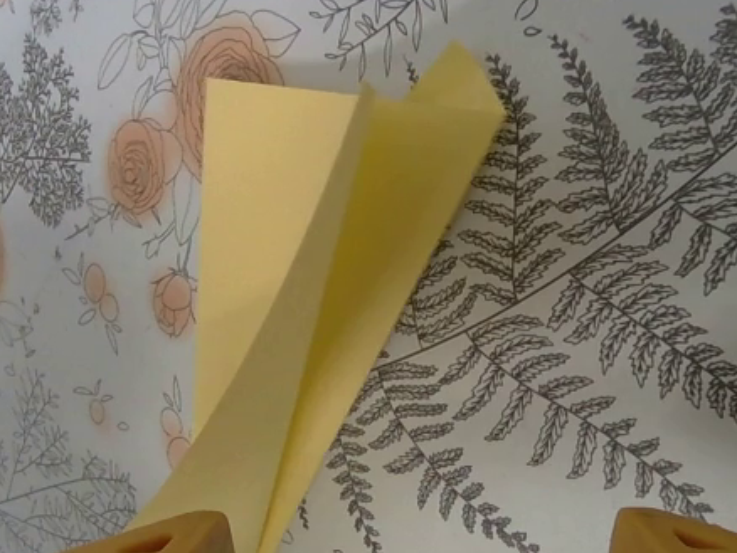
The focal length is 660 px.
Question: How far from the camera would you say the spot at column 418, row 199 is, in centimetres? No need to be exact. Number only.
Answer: 13

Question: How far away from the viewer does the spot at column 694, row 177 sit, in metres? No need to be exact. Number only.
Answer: 0.10

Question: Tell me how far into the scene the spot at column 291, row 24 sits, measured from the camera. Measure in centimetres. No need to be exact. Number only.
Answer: 15

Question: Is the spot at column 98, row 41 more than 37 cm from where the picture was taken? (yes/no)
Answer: no

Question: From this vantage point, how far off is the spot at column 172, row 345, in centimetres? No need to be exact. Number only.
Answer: 19

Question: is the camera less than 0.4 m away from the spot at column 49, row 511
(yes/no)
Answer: yes

